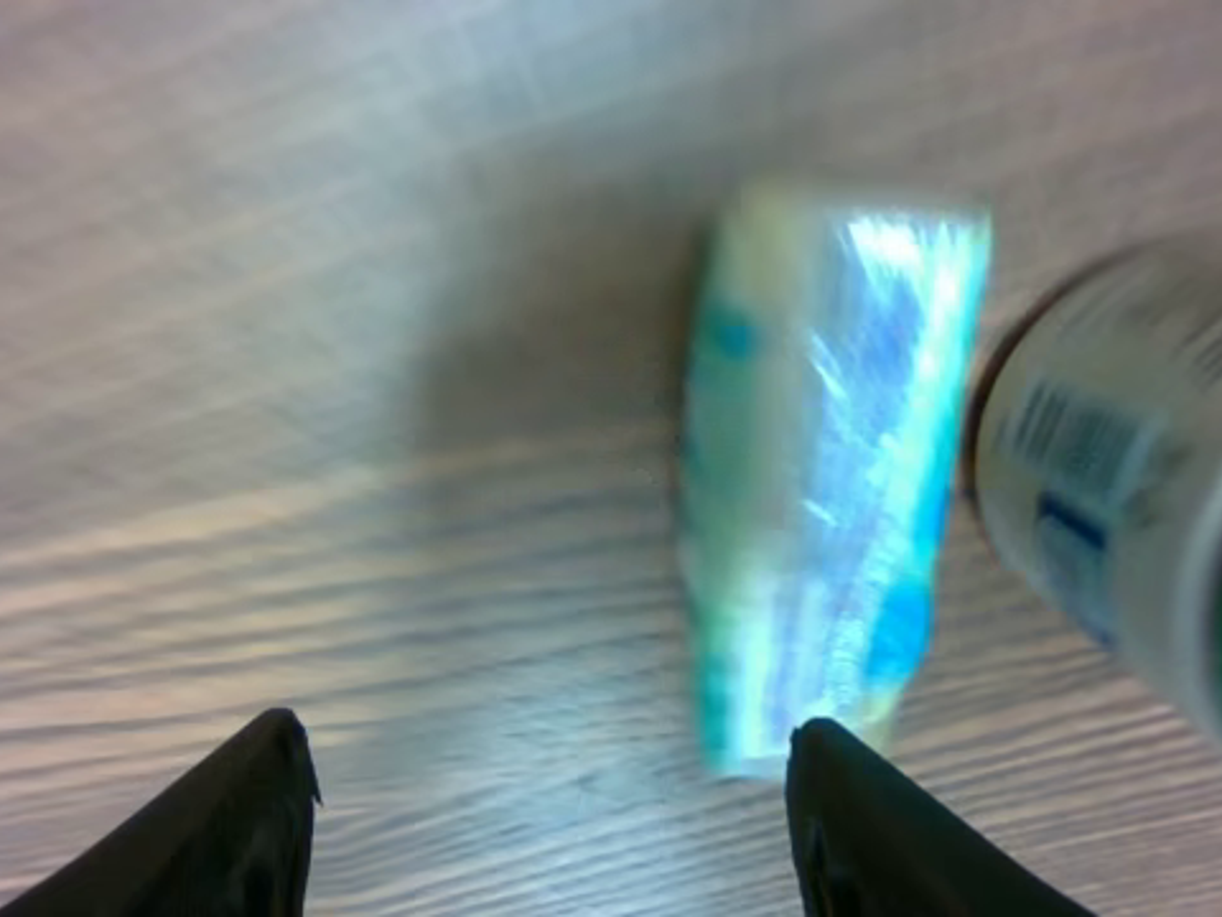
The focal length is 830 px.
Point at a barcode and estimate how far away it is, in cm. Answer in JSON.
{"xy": [1078, 436], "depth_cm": 12.1}
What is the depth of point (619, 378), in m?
0.148
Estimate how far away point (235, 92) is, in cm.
13.4
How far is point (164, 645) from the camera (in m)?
0.163
